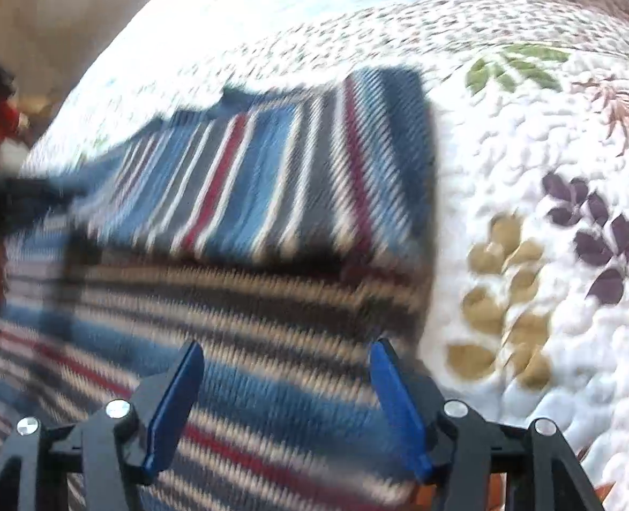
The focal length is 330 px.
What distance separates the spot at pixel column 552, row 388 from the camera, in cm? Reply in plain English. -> The range from the camera to the spot at pixel column 552, row 388 is 12.0 centimeters.
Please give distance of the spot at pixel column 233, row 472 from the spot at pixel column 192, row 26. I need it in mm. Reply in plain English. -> Between the spot at pixel column 233, row 472 and the spot at pixel column 192, row 26, the distance is 877 millimeters.
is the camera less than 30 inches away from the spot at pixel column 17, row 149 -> no
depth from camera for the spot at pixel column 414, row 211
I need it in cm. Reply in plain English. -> The distance between the lens and the spot at pixel column 414, row 211 is 17.9 centimeters.
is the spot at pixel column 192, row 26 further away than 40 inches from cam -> no
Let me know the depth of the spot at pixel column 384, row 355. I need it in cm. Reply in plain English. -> The spot at pixel column 384, row 355 lies at roughly 10.5 centimeters from the camera.
